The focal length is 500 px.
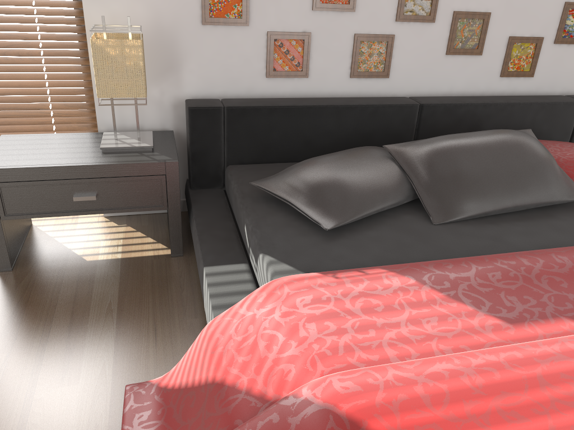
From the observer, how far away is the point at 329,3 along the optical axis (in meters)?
2.20

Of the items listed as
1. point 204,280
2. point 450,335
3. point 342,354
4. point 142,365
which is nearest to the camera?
point 342,354

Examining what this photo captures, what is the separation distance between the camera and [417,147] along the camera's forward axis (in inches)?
76.7

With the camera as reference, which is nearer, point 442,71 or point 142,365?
point 142,365

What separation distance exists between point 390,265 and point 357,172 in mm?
483

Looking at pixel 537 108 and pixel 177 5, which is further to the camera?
pixel 537 108

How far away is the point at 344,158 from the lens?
1.90m

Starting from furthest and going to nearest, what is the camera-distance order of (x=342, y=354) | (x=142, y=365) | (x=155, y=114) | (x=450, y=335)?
1. (x=155, y=114)
2. (x=142, y=365)
3. (x=450, y=335)
4. (x=342, y=354)

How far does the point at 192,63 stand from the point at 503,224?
144 centimetres

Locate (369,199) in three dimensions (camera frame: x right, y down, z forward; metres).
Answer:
(0.29, -0.06, 1.76)

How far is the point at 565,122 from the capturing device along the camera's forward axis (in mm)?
2580

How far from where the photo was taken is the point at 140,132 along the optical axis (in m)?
2.12

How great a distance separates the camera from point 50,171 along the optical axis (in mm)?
1791

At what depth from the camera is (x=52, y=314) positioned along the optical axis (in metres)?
1.70

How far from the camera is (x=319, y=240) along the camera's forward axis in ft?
5.34

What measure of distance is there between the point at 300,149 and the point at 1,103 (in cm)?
139

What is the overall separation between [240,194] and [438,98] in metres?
1.15

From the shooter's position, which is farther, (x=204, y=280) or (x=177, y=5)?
(x=177, y=5)

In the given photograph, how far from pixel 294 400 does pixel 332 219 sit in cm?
77

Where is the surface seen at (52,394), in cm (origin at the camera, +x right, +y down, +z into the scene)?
(-66, 50, 139)

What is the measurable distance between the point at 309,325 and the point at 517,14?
6.81 ft

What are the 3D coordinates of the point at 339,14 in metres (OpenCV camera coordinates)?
(0.24, -0.90, 2.23)

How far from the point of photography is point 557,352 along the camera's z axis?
1.12 metres
